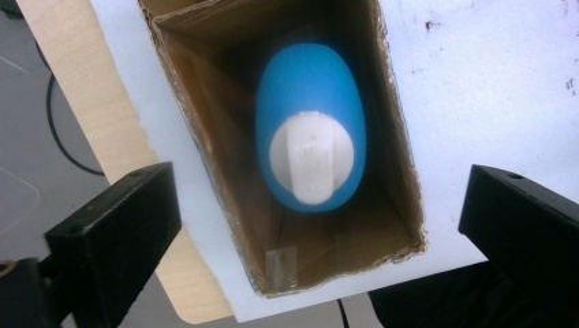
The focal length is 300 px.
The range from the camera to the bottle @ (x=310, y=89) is 12.6 cm.
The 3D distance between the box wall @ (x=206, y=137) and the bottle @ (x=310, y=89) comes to 6.0 cm.
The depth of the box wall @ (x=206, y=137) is 15.1 cm.
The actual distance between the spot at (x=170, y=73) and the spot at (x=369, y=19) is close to 9.5 cm.
